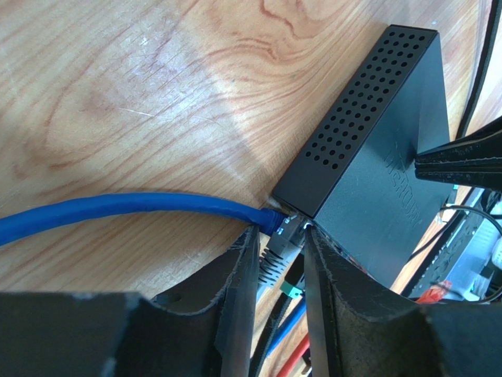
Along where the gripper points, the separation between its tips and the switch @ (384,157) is 34 mm.
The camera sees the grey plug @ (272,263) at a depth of 147 mm.
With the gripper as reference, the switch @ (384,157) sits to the right.
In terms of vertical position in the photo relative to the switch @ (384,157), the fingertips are further down.
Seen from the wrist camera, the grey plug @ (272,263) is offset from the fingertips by 4 mm to the left.
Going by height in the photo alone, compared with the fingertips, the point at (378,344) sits lower.
